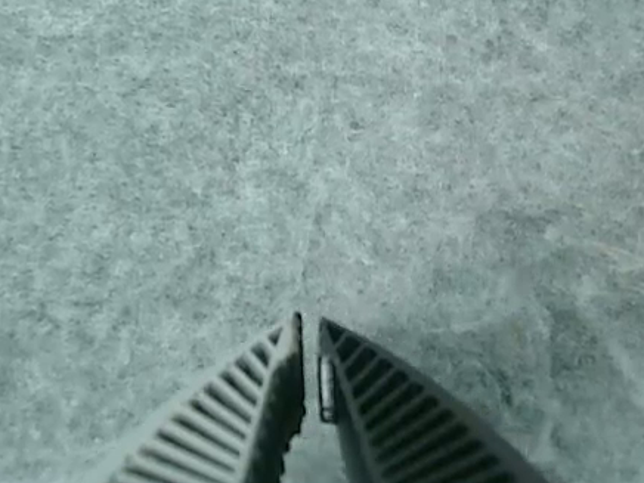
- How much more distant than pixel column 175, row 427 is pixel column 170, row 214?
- 8.5 centimeters
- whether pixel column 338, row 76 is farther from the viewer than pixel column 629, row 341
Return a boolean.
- True
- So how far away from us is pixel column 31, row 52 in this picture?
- 20.5 centimeters
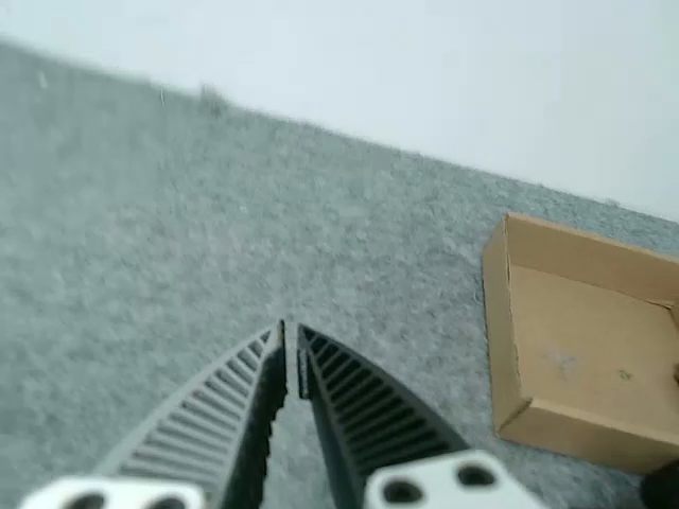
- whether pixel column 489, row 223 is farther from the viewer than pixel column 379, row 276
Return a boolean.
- True
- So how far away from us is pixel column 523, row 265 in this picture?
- 35.2 centimeters
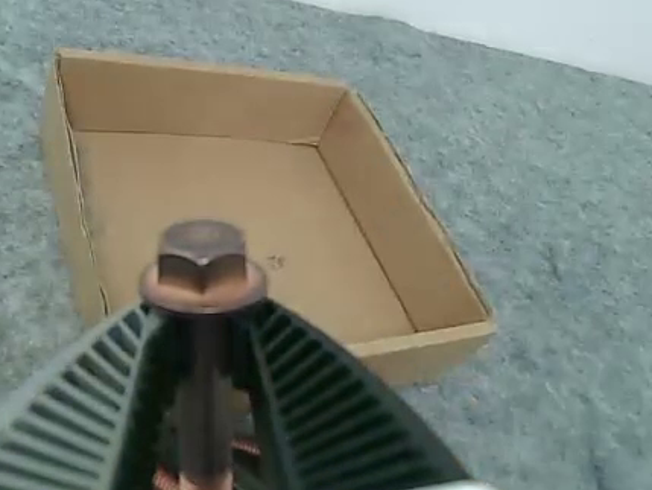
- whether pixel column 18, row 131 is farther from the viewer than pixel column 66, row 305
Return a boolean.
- True
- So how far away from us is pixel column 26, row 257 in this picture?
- 24.9 centimeters
